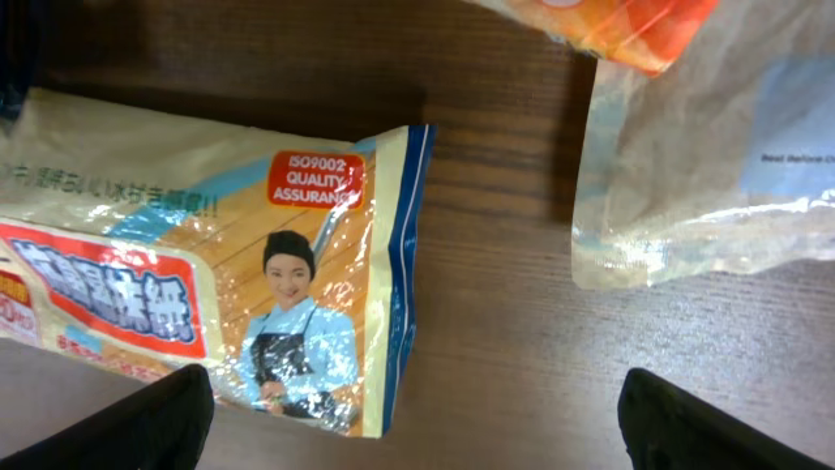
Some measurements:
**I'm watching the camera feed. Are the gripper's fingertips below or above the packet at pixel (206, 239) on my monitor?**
below

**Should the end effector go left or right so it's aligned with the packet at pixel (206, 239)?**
left

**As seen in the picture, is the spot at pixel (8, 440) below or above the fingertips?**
below

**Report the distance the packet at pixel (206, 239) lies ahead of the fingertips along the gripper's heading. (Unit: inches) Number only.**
2.0

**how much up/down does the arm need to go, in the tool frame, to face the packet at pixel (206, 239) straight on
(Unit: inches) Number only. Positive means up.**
0.5

